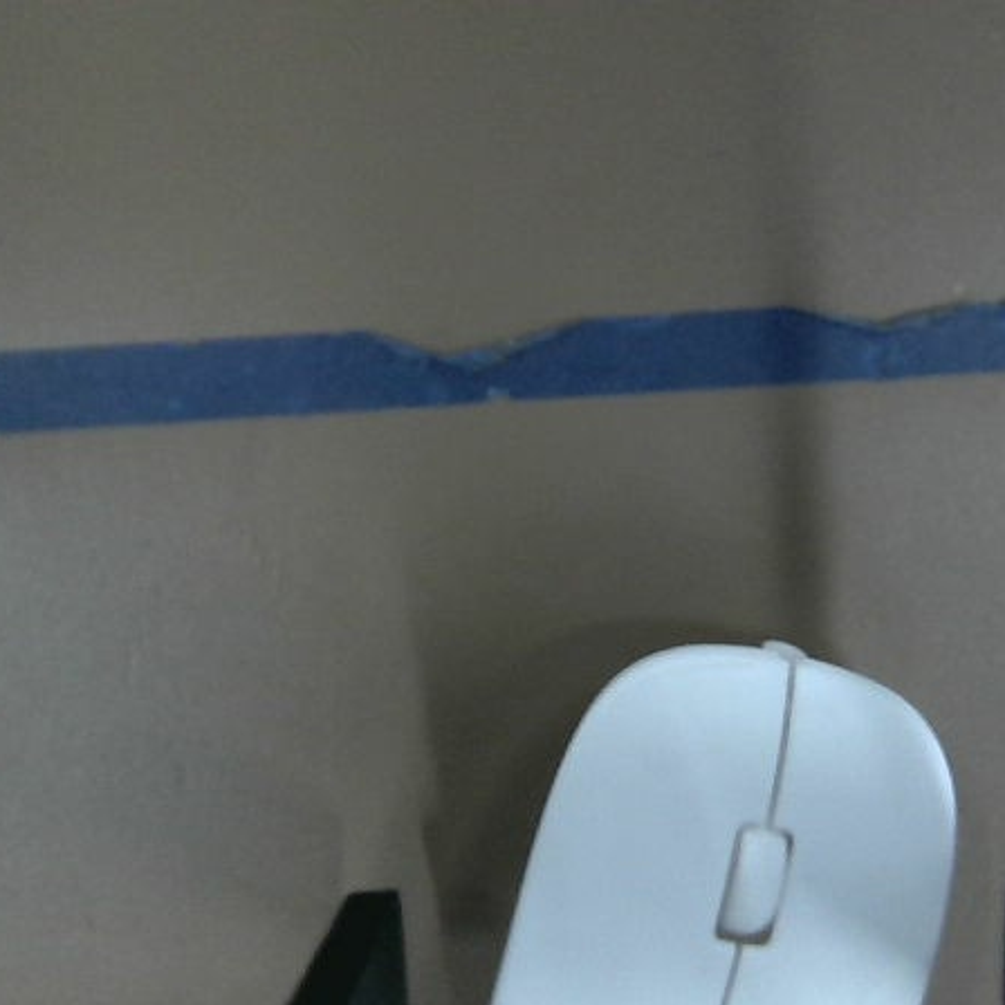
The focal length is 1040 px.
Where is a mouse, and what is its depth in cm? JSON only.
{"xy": [734, 891], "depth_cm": 13.2}
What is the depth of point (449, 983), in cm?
15.8
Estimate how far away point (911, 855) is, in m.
0.136
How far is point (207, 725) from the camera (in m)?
0.142
